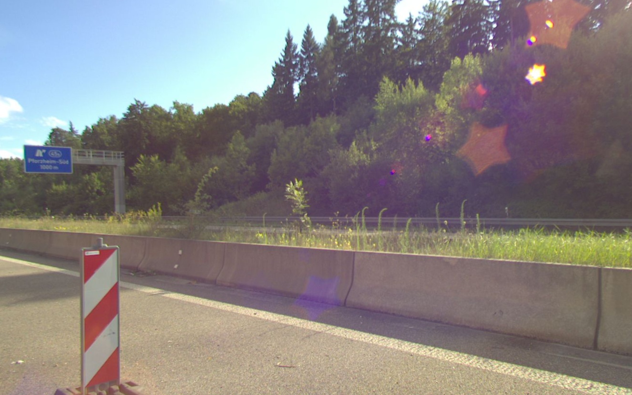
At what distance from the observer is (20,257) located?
17.0 metres

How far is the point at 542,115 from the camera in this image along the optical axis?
2413cm

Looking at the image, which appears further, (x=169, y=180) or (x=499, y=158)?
(x=169, y=180)

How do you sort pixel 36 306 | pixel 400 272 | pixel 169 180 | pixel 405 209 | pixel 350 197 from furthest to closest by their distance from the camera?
pixel 169 180 → pixel 350 197 → pixel 405 209 → pixel 36 306 → pixel 400 272

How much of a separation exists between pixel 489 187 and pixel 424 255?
24957 millimetres

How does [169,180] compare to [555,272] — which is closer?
[555,272]

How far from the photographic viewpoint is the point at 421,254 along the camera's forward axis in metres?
6.95

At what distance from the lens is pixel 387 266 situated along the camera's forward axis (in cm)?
686

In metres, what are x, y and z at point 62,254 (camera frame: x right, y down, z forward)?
(-8.27, 1.81, 16.11)

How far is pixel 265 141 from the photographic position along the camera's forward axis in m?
59.5

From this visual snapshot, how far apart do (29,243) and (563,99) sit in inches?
1013

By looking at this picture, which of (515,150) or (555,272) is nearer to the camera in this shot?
(555,272)

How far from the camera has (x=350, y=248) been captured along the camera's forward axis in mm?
7730

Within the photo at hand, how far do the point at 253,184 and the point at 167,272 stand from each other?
45854 mm

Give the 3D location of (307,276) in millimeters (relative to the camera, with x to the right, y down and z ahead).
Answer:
(-136, 1303, 8028)

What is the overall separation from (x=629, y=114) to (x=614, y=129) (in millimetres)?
919

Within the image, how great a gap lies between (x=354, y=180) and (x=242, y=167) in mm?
17555

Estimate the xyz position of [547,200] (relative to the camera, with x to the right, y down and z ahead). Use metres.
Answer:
(13.33, 0.16, 26.49)

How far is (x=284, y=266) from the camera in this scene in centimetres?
844

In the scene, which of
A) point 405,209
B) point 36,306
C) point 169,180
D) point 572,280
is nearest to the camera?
point 572,280

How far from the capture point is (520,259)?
558 centimetres

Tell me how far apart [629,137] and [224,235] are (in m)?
21.1

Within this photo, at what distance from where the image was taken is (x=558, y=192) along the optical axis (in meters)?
26.5
